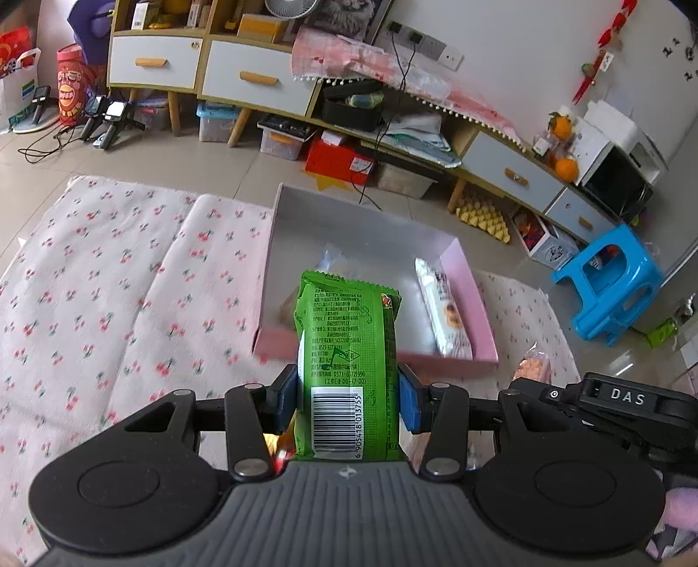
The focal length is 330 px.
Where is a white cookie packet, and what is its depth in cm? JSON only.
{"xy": [443, 312], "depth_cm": 35.6}
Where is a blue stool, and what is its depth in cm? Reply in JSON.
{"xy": [611, 288], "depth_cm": 98.5}
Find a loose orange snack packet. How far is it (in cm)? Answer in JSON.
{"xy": [532, 367], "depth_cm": 21.9}
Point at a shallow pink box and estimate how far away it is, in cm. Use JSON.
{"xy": [469, 279], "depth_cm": 39.1}
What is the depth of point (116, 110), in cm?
76.8
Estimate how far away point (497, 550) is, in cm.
3.5
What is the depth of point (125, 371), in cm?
21.8
